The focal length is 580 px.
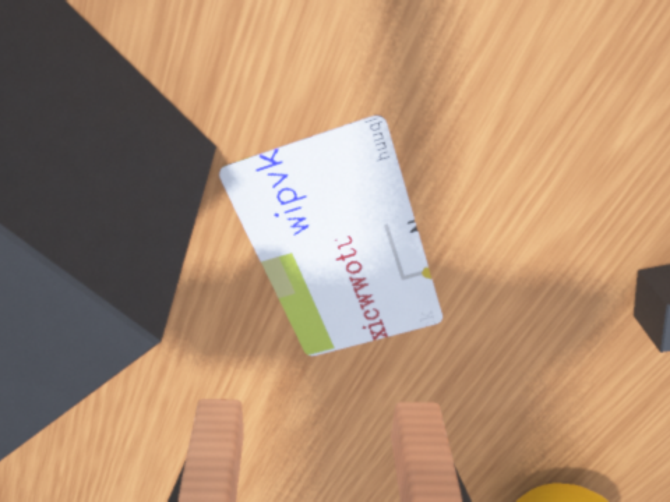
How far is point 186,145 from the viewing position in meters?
0.16

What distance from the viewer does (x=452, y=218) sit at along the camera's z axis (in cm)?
19.5

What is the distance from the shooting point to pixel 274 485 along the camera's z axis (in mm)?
273

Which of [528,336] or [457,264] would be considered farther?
[528,336]

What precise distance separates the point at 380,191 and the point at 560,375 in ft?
0.38

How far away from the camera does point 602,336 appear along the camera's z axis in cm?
22.9

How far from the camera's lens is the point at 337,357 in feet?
0.75

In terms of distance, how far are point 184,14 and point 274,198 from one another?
60mm

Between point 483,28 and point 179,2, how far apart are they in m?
0.08

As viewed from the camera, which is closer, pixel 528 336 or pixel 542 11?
pixel 542 11

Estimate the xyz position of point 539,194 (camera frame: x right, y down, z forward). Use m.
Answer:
(0.066, -0.018, 0.192)

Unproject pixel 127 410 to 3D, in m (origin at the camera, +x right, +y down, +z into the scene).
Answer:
(-0.087, 0.067, 0.240)

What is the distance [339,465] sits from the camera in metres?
0.27

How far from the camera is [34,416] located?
0.11 meters

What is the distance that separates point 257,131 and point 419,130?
0.160 feet

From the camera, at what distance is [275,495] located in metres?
0.28

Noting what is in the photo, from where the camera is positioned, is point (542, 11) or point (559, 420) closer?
point (542, 11)
